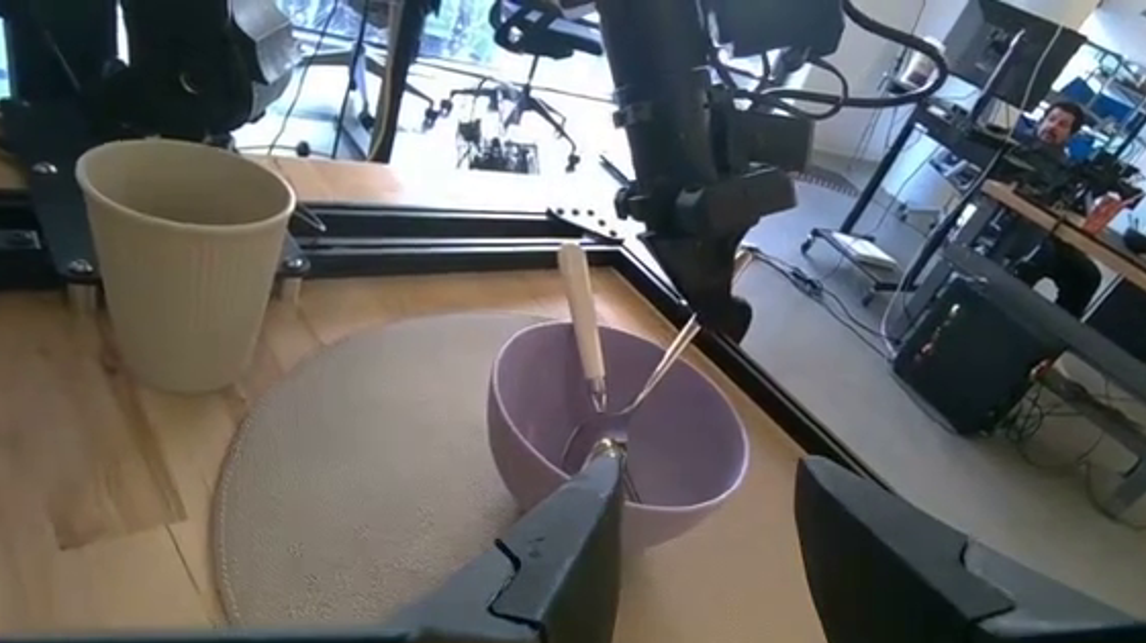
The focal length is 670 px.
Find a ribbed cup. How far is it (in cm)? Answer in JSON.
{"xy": [186, 205], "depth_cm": 33.9}
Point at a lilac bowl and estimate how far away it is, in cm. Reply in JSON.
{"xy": [687, 458], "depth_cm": 40.2}
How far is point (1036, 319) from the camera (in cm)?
252.5
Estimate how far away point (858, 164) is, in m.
5.309
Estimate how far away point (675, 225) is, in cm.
38.4
